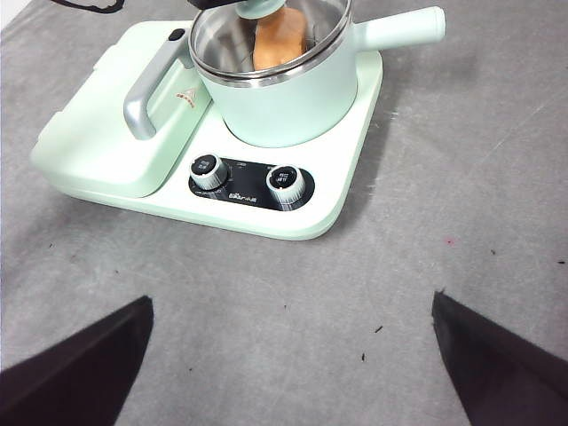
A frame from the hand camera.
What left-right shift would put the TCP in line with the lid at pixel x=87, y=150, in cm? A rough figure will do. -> left 22 cm
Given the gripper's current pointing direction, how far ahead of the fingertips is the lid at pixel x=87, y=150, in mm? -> roughly 316 mm
